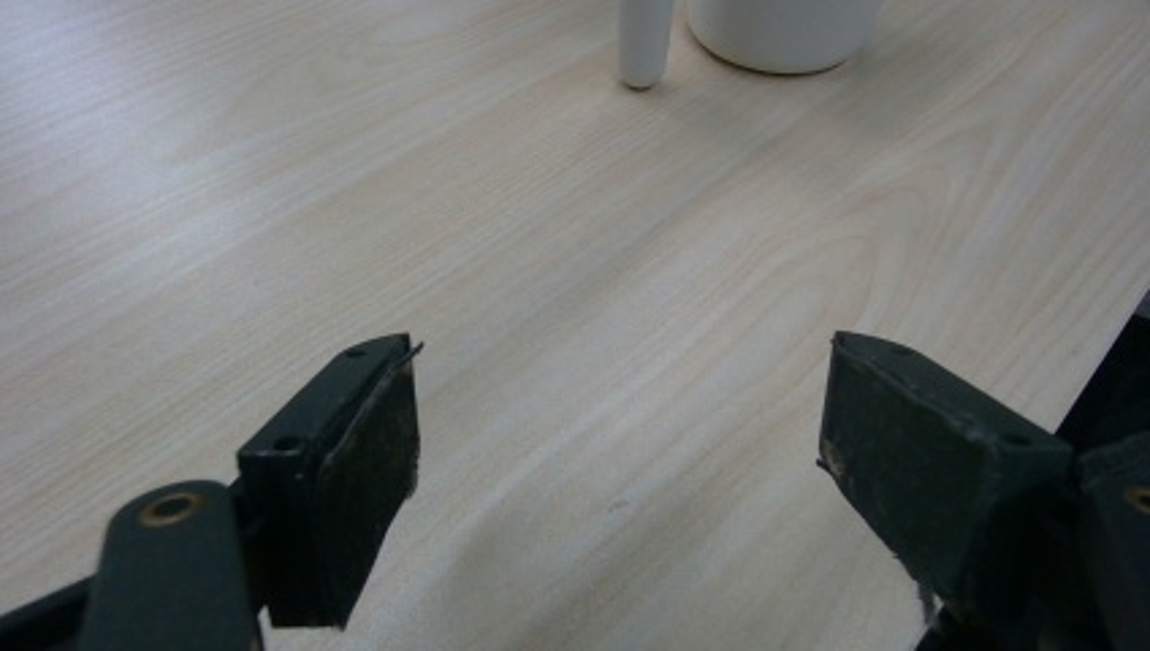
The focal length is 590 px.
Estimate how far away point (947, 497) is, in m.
0.072
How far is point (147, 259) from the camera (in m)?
0.171
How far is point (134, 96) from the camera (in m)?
0.218
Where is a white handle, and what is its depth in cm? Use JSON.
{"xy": [636, 50], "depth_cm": 20.5}
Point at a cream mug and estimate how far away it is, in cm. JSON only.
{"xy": [787, 36], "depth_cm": 20.7}
